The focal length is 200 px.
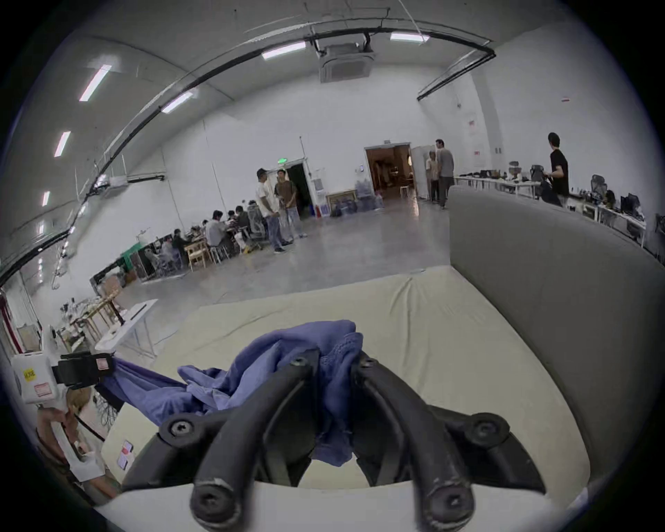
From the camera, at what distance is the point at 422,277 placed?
1087mm

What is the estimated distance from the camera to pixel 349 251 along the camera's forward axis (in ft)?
10.538

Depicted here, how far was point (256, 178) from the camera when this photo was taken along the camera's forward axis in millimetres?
6193

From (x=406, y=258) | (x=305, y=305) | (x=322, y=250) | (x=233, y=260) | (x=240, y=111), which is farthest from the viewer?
(x=240, y=111)

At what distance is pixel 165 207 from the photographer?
637.6 centimetres

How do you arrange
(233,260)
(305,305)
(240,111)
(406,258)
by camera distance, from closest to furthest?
(305,305), (406,258), (233,260), (240,111)

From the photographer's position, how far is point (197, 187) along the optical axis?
6.163 m

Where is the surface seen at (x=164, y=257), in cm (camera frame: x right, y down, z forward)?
(-522.3, -25.9, 467.3)

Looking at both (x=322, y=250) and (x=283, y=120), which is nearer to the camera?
(x=322, y=250)

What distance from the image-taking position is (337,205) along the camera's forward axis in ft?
19.890

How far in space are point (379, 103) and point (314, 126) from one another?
94.04 inches

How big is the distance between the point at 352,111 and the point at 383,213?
3756 mm

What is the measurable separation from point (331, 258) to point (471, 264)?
93.87 inches

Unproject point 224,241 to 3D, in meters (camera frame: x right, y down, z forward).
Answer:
(-2.729, -0.630, 4.470)

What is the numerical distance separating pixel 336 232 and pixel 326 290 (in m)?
3.391

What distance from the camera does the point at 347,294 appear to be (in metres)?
1.131

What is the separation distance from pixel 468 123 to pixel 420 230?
5693mm

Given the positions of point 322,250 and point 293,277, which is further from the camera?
point 322,250

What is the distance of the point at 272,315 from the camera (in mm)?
1094

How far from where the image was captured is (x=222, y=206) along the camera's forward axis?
6.505 m

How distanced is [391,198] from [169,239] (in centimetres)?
782.9

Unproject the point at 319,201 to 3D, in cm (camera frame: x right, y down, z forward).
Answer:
(-44.6, -217.8, 641.5)

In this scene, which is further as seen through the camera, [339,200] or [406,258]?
[339,200]
